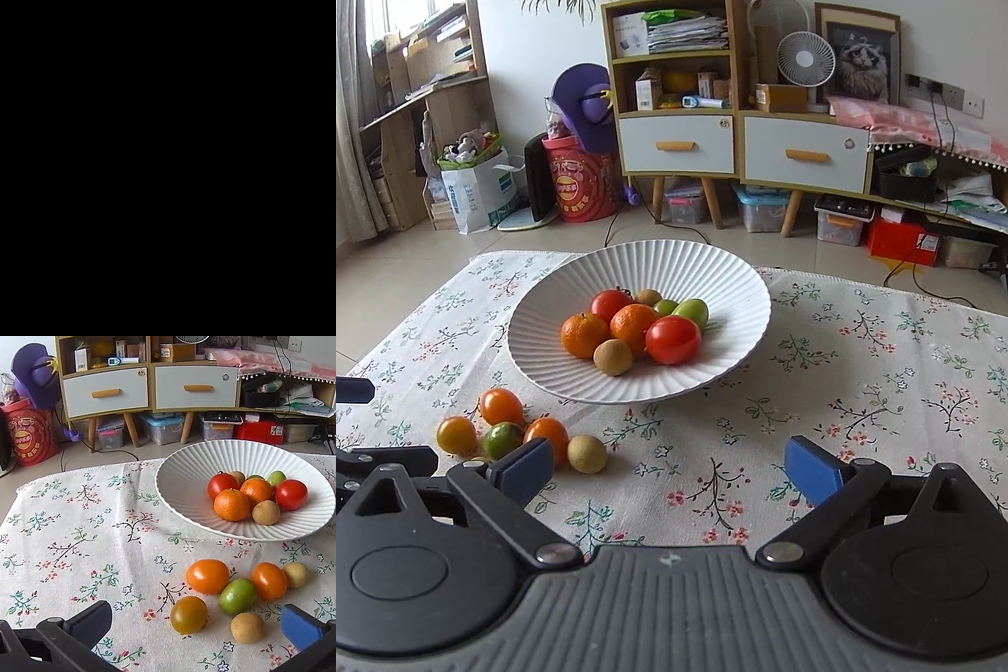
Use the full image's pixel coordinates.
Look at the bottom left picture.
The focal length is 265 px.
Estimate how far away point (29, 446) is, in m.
1.010
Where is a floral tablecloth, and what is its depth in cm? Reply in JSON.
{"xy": [80, 549], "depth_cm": 26.4}
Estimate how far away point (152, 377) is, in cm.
91.6
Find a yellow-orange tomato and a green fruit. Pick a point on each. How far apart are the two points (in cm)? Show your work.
Yellow-orange tomato: at (188, 614), depth ≈ 19.3 cm
Green fruit: at (237, 596), depth ≈ 20.5 cm
Gap in the image plane ≈ 4.0 cm
Depth gap = 20.5 - 19.3 = 1.2 cm
Distance = √(gap in the image plane² + depth gap²) = √(4.0² + 1.2²) = 4.2 cm
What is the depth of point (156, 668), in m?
0.182
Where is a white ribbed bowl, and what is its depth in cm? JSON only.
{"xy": [190, 500], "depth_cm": 28.7}
